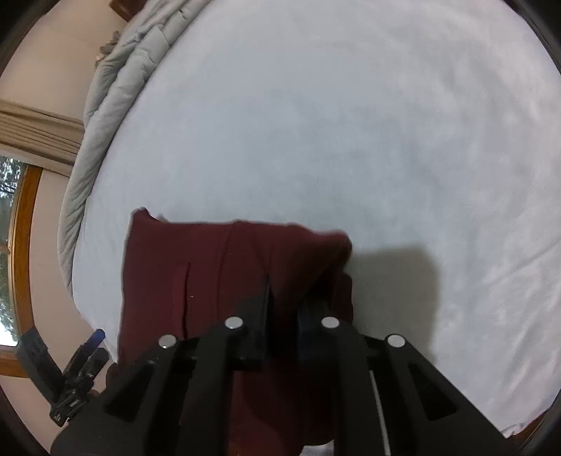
Can you measure pixel 174,220 to pixel 443,356?
A: 12.7 inches B: 6.3 inches
A: 12.7 inches
Determine whether pixel 167,187 is located at a distance greater than 28 inches from the camera.
A: No B: Yes
A: No
If I drew a straight line from pixel 454,244 to pixel 141,261, how long would it be?
A: 12.6 inches B: 25.5 inches C: 51.7 inches D: 6.2 inches
A: 12.6 inches
From the camera, how far is pixel 410,208?
A: 2.5 inches B: 5.1 inches
B: 5.1 inches
Would pixel 443,356 be more than 1.6 inches from the camera in this shot?
A: Yes B: No
A: Yes
Estimate the distance from the camera to pixel 198,84.
A: 12.2 inches B: 4.9 inches C: 7.7 inches D: 3.1 inches
A: 12.2 inches
How far away from the viewer does pixel 454,244 sit?
A: 4.3 inches B: 8.1 inches C: 2.3 inches
A: 4.3 inches
does pixel 141,261 sit further than 19 inches away from the lens
A: No B: Yes
A: No
